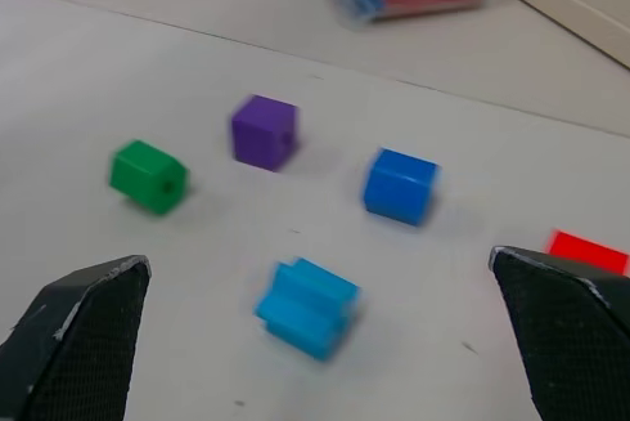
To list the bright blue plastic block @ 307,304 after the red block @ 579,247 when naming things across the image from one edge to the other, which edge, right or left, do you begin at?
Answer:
right
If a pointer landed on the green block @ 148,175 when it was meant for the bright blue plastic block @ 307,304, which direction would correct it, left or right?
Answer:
right
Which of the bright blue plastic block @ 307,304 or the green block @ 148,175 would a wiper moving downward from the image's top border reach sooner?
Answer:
the green block
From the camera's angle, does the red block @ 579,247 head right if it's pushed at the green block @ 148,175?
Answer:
no
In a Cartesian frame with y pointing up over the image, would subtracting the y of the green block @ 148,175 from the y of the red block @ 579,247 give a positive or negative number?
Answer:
negative
